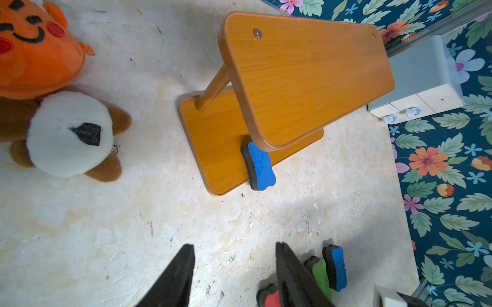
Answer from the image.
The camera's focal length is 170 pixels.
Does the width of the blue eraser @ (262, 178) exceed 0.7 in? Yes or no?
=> yes
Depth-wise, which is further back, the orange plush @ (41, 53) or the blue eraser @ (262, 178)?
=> the blue eraser
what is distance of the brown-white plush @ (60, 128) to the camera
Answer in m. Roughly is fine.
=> 0.15 m
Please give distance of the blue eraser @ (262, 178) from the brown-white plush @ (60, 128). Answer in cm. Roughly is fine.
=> 22 cm
